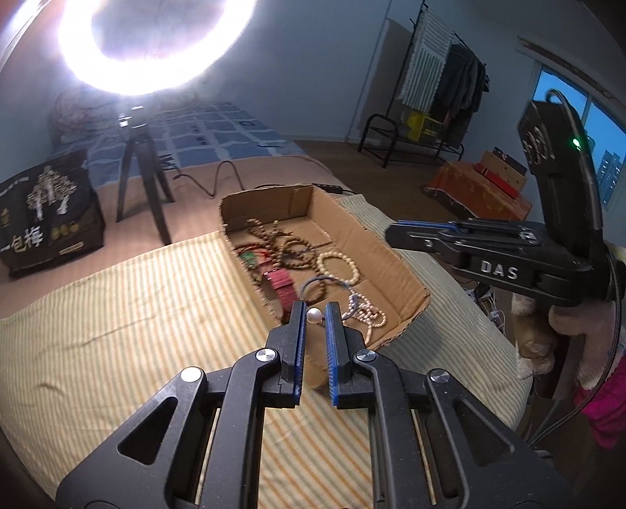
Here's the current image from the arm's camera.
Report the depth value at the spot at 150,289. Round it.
~0.24 metres
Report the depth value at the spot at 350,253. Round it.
~0.36 metres
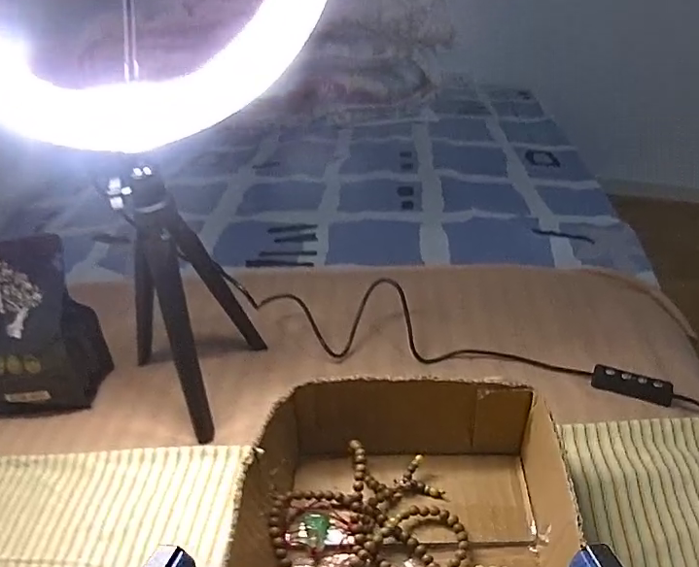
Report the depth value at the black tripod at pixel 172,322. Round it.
~0.43 metres
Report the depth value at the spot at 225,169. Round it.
~0.99 metres
